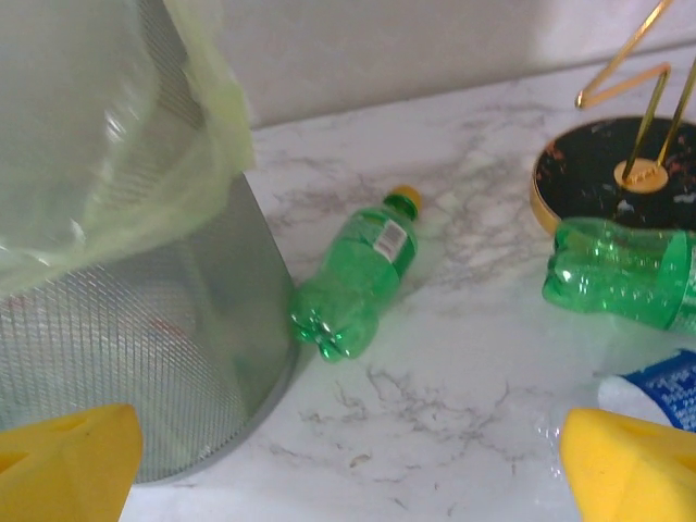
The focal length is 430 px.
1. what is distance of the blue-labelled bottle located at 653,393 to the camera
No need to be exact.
0.20 m
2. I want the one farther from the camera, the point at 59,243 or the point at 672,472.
The point at 59,243
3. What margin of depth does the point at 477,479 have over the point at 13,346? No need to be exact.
0.10 m
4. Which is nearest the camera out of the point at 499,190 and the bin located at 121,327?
The bin located at 121,327
